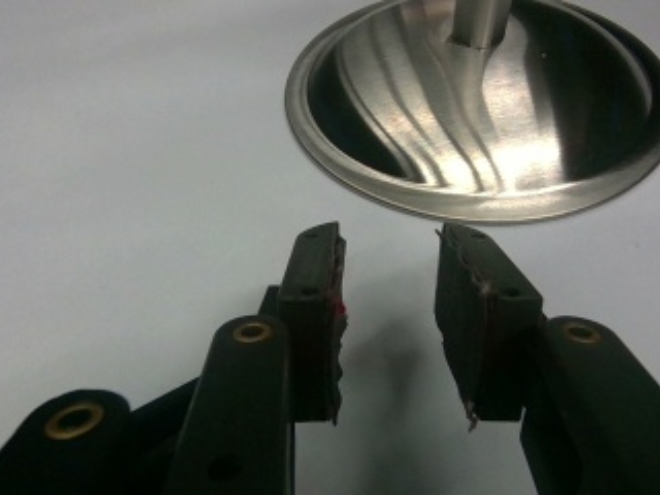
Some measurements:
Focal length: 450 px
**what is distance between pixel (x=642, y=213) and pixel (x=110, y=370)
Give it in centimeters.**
16.1 centimeters

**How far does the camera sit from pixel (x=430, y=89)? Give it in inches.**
6.4 inches

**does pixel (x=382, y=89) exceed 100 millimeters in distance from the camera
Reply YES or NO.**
YES

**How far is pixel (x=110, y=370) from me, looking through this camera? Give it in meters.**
0.122 meters

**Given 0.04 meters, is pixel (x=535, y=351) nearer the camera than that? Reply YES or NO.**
NO

